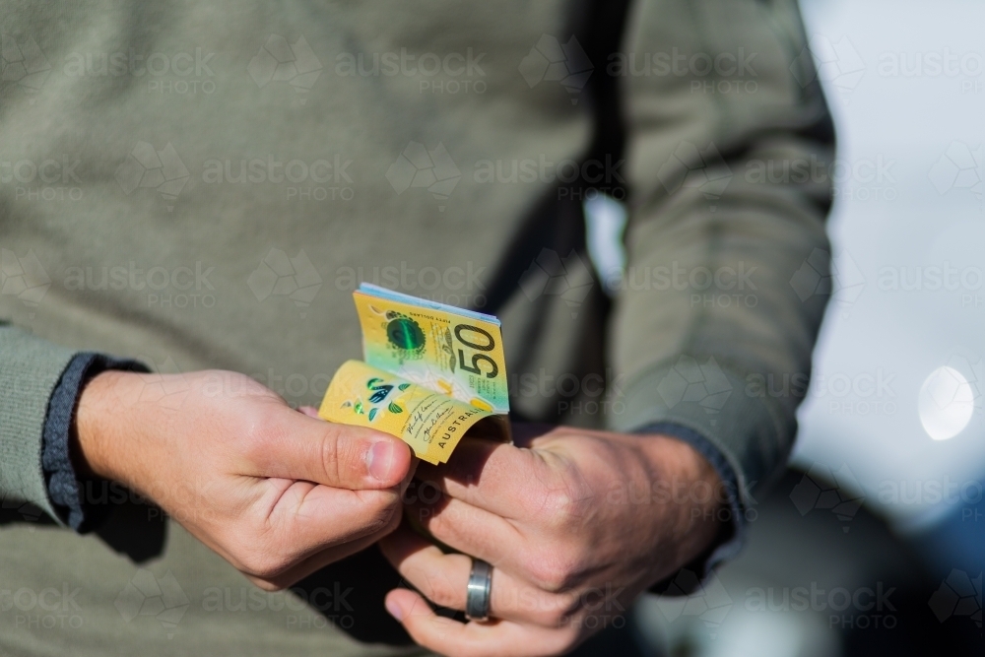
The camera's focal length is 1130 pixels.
the yellow banknote at (407, 412) camera range: 40.2 cm
approx. length of the silver ring: 2.4 cm
estimated width of the banknote at (423, 374): 6.0 cm
